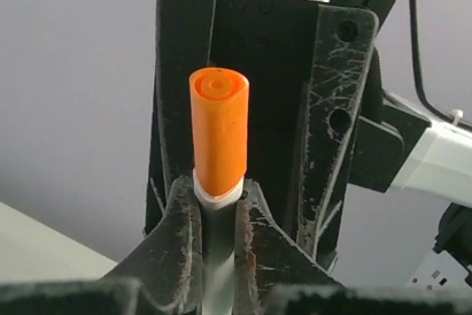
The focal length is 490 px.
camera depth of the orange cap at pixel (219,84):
10 cm
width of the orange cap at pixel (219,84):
1 cm
